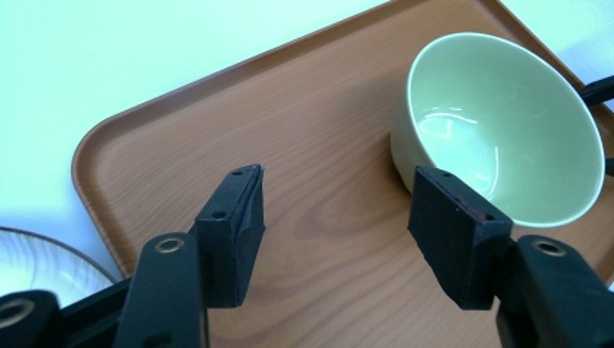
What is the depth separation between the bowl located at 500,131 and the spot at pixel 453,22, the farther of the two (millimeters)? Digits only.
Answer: 66
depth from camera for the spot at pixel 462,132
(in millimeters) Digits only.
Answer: 230
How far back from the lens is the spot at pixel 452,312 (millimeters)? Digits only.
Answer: 194
